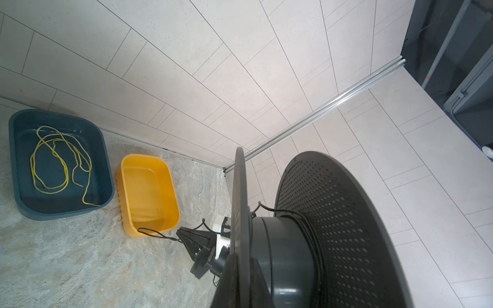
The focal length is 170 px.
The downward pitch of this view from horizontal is 22 deg.
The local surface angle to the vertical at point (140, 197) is 88 deg.
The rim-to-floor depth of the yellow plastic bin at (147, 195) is 6.1 cm.
